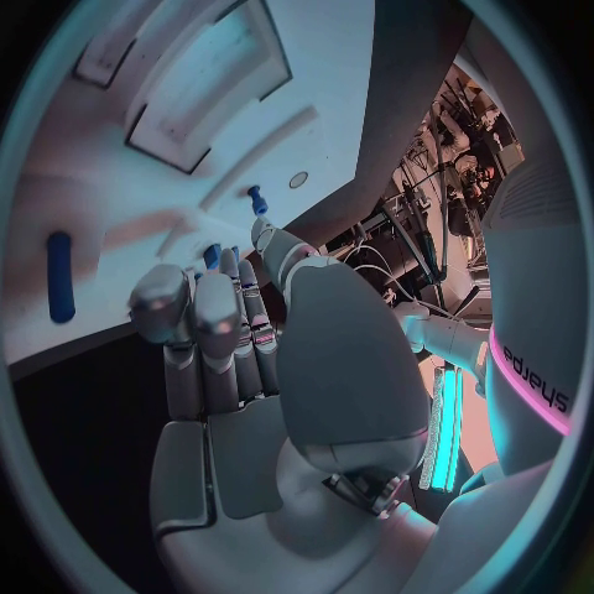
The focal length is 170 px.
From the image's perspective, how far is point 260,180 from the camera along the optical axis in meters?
0.13

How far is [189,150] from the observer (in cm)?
6.0

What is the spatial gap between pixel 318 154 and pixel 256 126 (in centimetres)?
7.9

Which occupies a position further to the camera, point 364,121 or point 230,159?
point 364,121

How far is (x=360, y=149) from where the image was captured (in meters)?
0.17

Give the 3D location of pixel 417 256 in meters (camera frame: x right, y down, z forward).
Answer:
(0.490, -0.125, 0.537)

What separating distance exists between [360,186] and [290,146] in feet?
0.75

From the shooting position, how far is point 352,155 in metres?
0.17

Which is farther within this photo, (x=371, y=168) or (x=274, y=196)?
(x=371, y=168)

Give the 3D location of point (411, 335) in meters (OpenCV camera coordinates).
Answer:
(0.346, 0.092, 0.407)

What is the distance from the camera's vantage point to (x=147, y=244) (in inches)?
4.39

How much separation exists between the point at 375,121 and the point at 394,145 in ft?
0.32

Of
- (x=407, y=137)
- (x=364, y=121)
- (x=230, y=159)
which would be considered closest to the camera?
(x=230, y=159)

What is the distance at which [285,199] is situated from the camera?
187 mm

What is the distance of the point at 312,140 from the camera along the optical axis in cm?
12.0

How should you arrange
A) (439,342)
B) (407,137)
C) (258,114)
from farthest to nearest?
(439,342) > (407,137) > (258,114)

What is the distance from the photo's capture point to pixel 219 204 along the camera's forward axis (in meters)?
0.13

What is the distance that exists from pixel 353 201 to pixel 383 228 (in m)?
1.22

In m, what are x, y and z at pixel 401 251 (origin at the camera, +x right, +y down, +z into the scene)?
(0.930, -0.306, 1.222)

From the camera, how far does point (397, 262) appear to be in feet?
4.28

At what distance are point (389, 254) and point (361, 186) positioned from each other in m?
1.28

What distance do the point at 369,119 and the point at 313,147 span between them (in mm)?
69

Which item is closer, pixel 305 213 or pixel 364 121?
pixel 364 121
